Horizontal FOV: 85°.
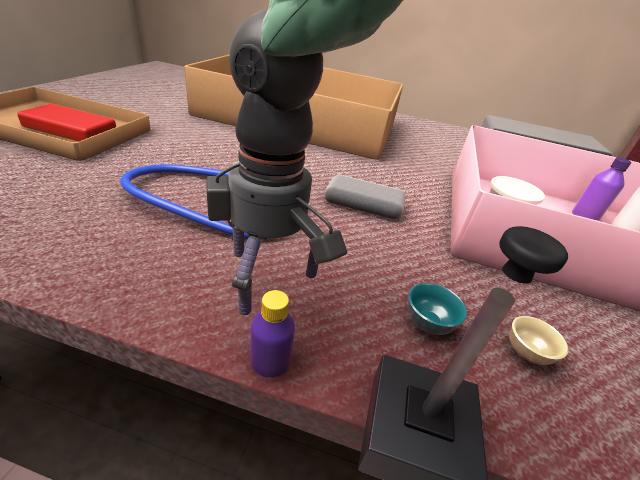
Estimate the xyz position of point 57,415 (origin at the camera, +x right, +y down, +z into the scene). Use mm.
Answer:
(-754, 504, 998)

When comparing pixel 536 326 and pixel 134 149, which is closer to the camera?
pixel 536 326

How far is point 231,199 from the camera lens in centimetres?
34.1

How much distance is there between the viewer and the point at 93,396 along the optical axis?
105.3 centimetres

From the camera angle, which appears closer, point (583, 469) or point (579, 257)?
point (583, 469)

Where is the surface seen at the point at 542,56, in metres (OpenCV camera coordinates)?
(0.912, -0.752, 1.424)

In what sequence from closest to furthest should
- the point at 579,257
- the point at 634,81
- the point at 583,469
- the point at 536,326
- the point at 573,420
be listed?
the point at 583,469, the point at 573,420, the point at 536,326, the point at 579,257, the point at 634,81

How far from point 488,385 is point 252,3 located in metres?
1.817

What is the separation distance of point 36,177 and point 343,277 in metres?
0.586

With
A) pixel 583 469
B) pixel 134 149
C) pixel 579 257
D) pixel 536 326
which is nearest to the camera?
pixel 583 469

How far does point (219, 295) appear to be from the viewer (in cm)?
46.4

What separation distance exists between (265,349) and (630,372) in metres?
0.475

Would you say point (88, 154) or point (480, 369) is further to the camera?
point (88, 154)

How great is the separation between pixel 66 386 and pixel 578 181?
1.527 meters

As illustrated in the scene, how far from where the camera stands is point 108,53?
5.553 ft

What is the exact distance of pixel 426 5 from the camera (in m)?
1.436

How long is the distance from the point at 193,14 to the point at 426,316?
188.8 cm

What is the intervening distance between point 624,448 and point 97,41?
2.174 m

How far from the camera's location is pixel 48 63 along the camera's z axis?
143.3 cm

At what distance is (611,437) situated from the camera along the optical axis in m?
0.376

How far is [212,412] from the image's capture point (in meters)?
1.062

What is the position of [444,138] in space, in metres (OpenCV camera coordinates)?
(0.408, -0.333, 1.140)

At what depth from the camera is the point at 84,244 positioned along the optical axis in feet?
1.664
